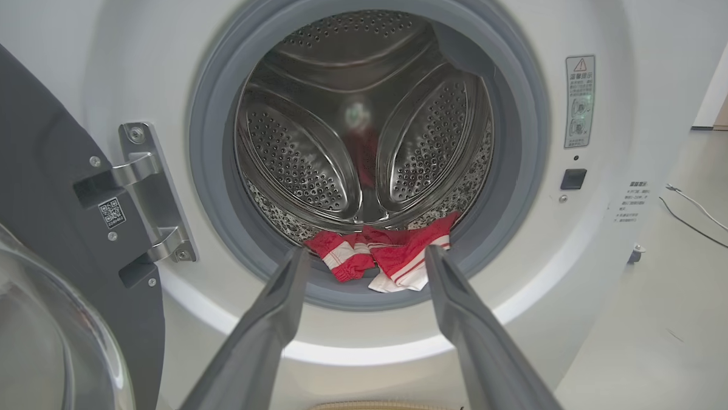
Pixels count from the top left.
<question>Estimate how far from the lens the spot at 688,125 is. (Unit: centimeters) Round it. Number only.</question>
<answer>24</answer>
<question>how far is it the spot at 623,211 to the spot at 231,284
(Unit: centimeters) Round it. Number only.</question>
<answer>40</answer>
<question>What depth does the camera see the spot at 499,210 at? (Unit: centimeters) Round it. Number only.</question>
<answer>30</answer>
<question>How far into the scene is the spot at 231,284, counting from the camera? (Unit: centimeters) Round it. Number only.</question>
<answer>32</answer>
<question>Estimate depth: the spot at 548,166. (Unit: centimeters) Round it. Number only.</question>
<answer>28</answer>
